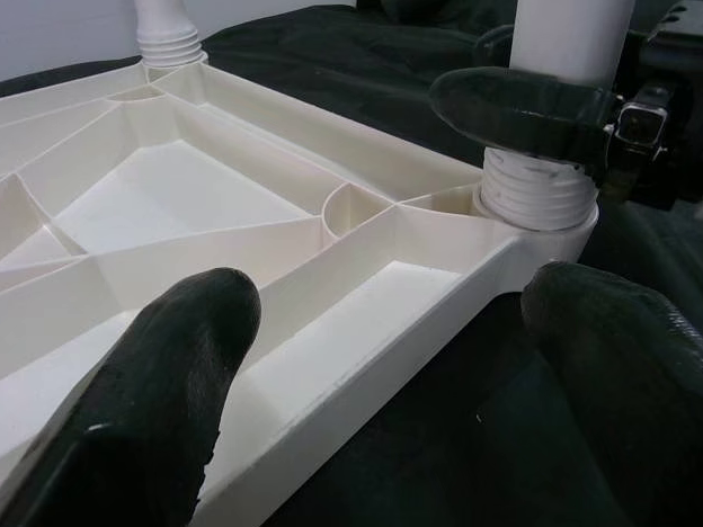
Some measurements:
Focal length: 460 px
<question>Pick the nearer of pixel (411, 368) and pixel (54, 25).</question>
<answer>Pixel (411, 368)</answer>
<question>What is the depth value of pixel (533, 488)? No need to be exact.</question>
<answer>About 0.14 meters</answer>
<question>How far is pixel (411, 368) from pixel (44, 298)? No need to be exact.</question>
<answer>About 0.14 meters</answer>
